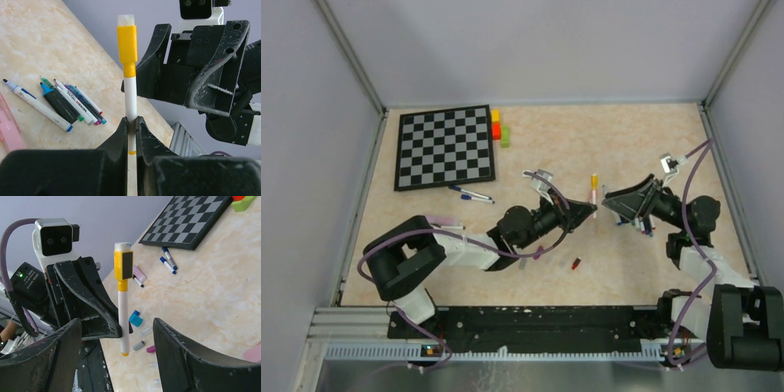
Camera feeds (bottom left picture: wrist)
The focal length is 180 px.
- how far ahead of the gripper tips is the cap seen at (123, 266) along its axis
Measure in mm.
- ~33 mm
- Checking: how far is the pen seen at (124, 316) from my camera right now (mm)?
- ~170 mm
